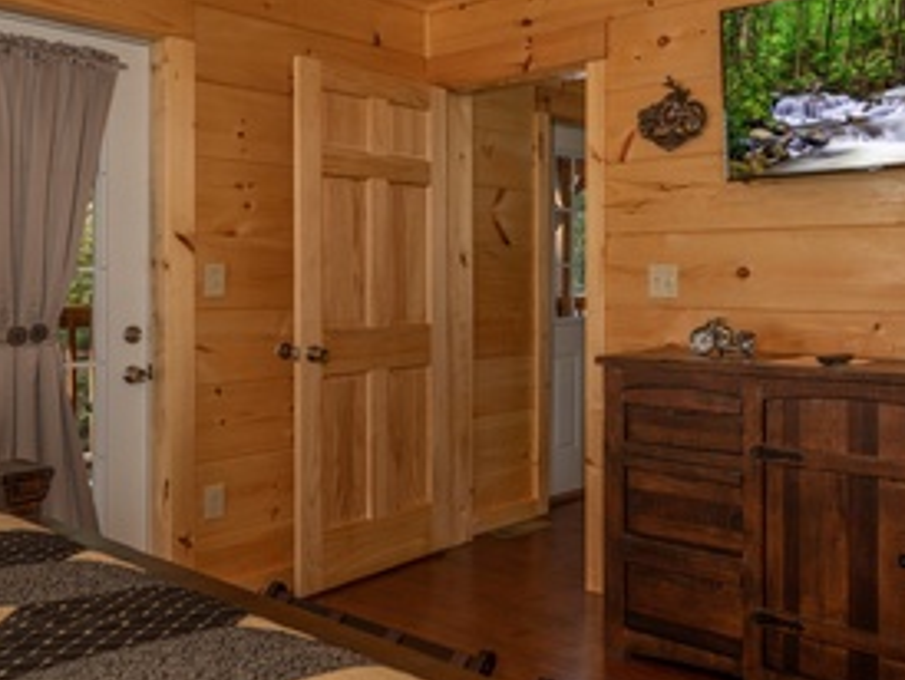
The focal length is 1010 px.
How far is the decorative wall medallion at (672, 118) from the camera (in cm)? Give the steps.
Opposite edges: (689, 89), (647, 141)
Actual size ≈ 23.3 cm
Size in pixels = √((689 - 647)² + (141 - 89)²) = 67 px
Distance = focal length · actual size / size in pixels = 1010 · 23.3 / 67 = 351.2 cm
